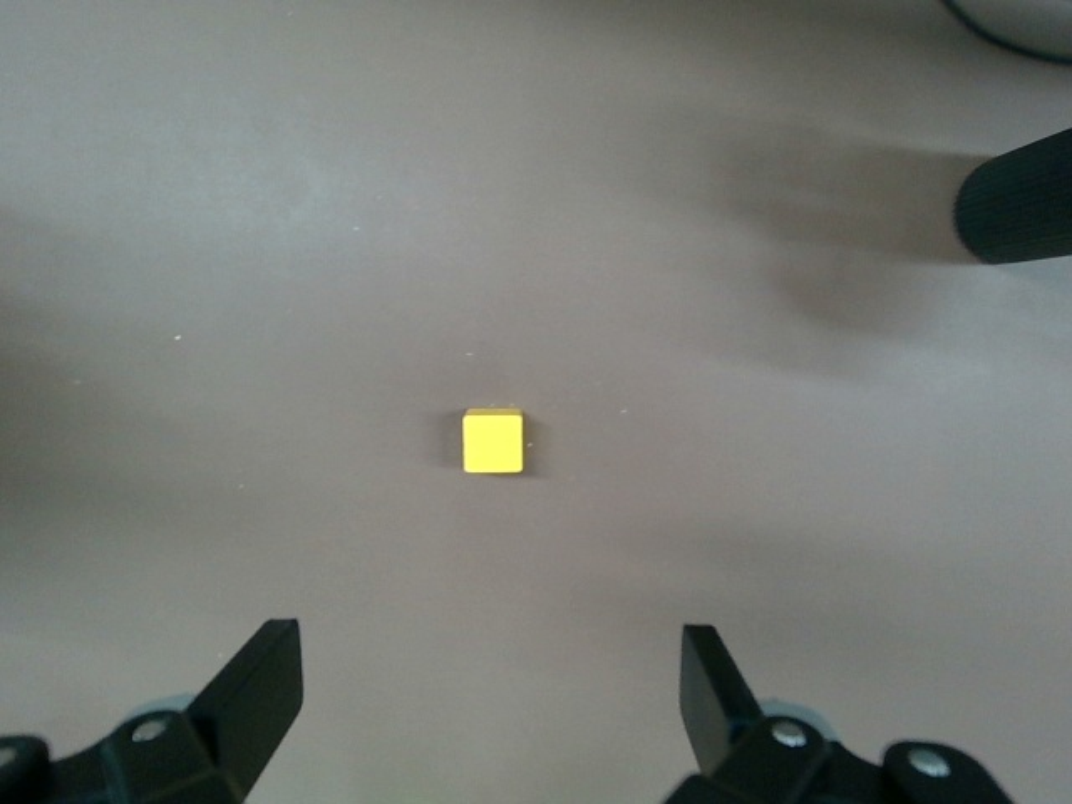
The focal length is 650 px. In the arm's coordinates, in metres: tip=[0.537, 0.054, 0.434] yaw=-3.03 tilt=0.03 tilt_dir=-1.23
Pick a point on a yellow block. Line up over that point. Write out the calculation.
Yellow block: at (493, 431)
Spot straight below the gripper: (526, 433)
Gap right in the picture ~ -0.028 m
Gap up in the picture ~ 0.002 m
Picture right, in the arm's axes = (cos(yaw), sin(yaw)) = (cos(-3.03), sin(-3.03)) = (-0.994, -0.111)
Picture up, in the arm's axes = (-sin(yaw), cos(yaw)) = (0.111, -0.994)
Move = gap right * picture right + gap up * picture up = -0.028 * (-0.994, -0.111) + 0.002 * (0.111, -0.994) = (0.028, 0.001) m
Target = tip + move = (0.537, 0.054) + (0.028, 0.001) = (0.565, 0.055) m
Length of the move = sqrt(0.028**2 + 0.001**2) = 0.028 m
Lined up before the move (within 0.02 m)? 0.028 >= 0.02, so no
